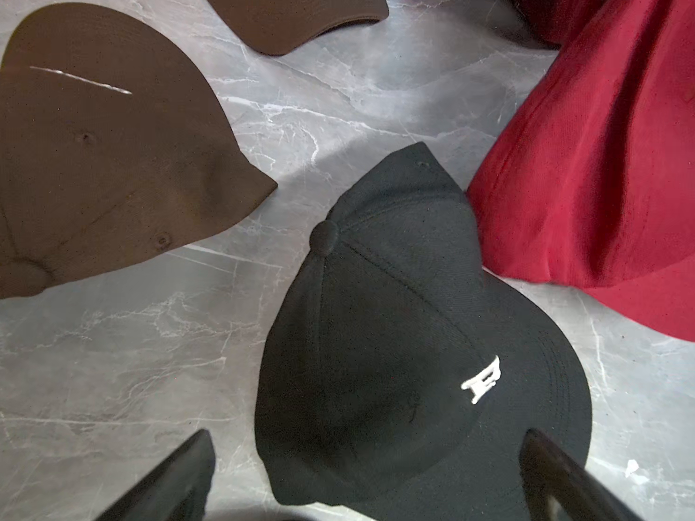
Is the gripper's aim off from the black cap seen at (x=416, y=364) by more than 0.8 cm? (Y/N)
Y
Should the gripper move up or down in the image if it needs to get closer to the red COLORADO cap seen at (x=625, y=204)?
up
Quick one: is the gripper right or left of the red COLORADO cap seen at (x=625, y=204) in the frame?
left
